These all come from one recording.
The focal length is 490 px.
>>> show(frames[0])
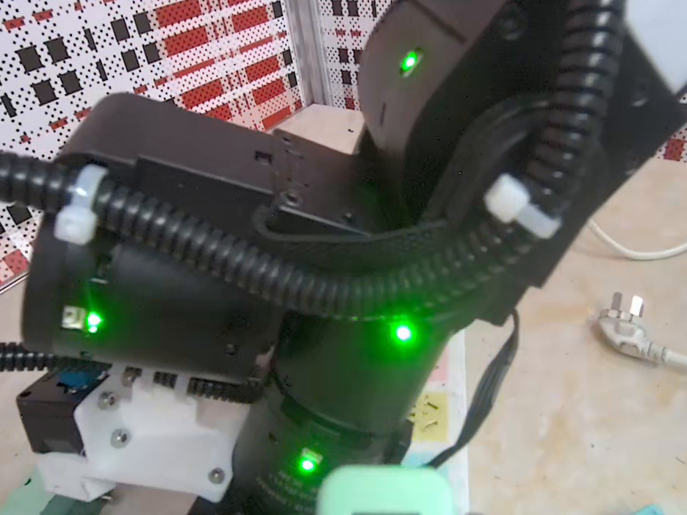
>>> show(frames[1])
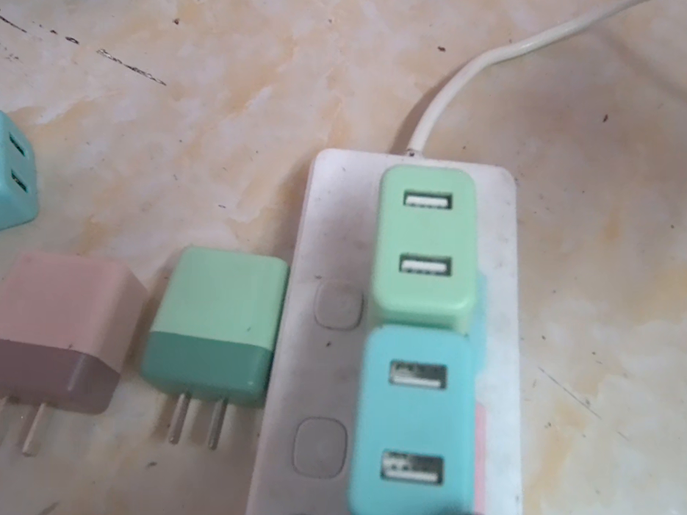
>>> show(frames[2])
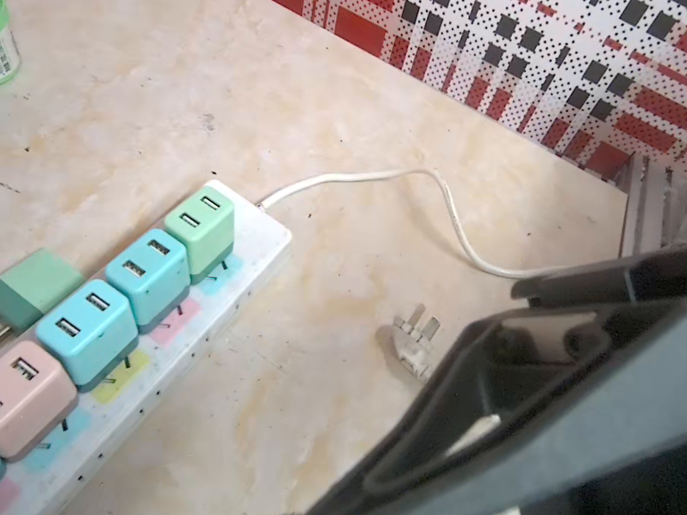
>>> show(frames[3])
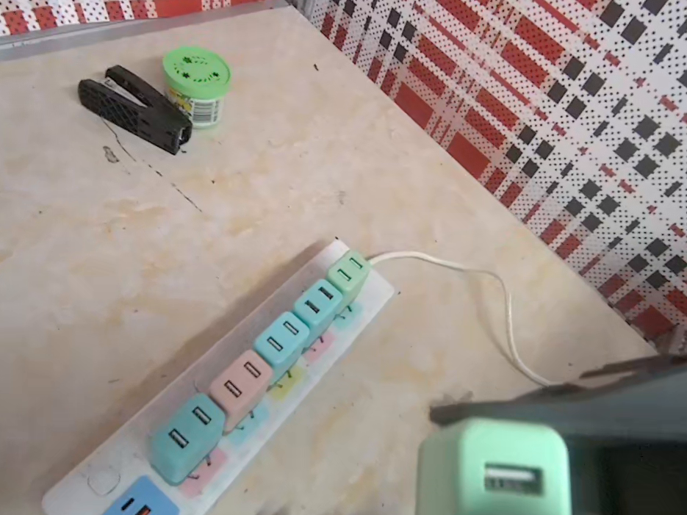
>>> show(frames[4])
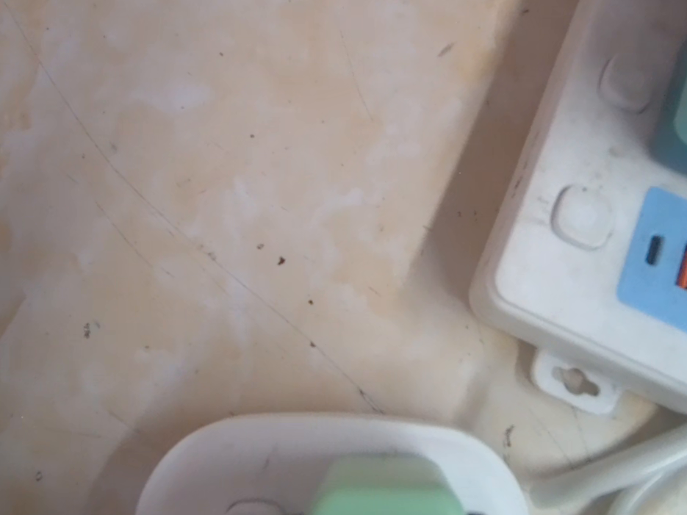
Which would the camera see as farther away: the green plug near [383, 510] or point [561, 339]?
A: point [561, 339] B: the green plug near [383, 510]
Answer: A
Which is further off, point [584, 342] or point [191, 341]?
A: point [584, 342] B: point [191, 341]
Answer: B
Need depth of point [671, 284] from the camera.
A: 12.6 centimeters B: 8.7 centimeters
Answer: A
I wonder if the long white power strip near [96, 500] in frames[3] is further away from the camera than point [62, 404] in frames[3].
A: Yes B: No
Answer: B
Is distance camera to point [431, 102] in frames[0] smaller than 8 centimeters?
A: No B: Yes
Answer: A
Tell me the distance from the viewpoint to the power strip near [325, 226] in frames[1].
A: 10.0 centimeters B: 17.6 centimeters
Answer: B
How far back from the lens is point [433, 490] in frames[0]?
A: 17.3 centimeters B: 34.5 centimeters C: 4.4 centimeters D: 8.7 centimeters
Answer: D
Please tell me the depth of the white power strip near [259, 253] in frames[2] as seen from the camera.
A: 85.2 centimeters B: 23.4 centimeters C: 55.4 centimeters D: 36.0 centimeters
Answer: D
